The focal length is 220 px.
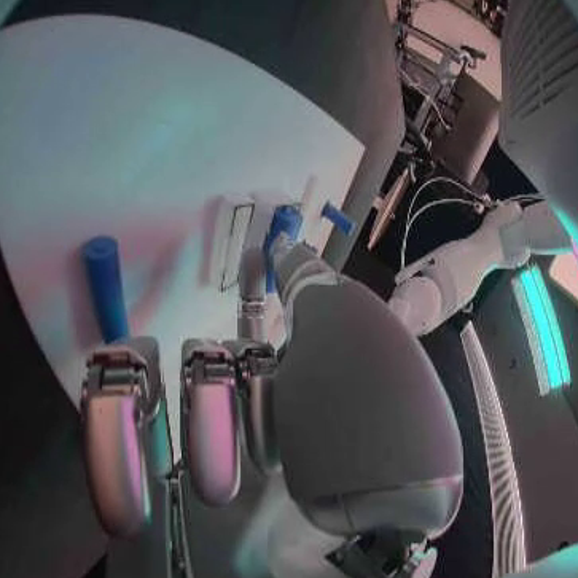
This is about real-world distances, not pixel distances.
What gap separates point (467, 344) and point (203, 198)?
157.35 inches

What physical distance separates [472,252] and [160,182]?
0.516m

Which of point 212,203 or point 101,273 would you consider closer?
point 101,273

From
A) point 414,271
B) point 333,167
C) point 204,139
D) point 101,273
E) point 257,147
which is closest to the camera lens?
point 101,273

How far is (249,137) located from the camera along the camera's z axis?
11.3 cm

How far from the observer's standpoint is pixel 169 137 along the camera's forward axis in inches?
2.97

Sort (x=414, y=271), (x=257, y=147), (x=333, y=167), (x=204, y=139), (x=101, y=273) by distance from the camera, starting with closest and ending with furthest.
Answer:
(x=101, y=273) → (x=204, y=139) → (x=257, y=147) → (x=333, y=167) → (x=414, y=271)

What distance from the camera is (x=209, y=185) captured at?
107 mm

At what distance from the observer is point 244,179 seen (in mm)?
127

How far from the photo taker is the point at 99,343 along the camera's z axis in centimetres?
8.4

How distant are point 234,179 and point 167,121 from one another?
0.052 metres

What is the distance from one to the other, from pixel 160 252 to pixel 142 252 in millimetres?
11

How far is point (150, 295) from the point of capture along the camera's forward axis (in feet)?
0.346

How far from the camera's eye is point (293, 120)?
0.135m

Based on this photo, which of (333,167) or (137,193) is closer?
(137,193)

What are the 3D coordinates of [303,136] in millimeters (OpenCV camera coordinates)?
(11, -96, 154)

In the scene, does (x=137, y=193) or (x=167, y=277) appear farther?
(x=167, y=277)

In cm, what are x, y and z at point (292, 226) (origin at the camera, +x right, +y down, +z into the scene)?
(0.2, -3.6, 15.2)

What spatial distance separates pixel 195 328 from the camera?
15.7 centimetres

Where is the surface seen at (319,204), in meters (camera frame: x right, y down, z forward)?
(0.035, -0.080, 0.246)

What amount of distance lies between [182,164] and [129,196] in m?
0.027

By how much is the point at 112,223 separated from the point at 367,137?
0.331 meters

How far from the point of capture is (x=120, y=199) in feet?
0.228
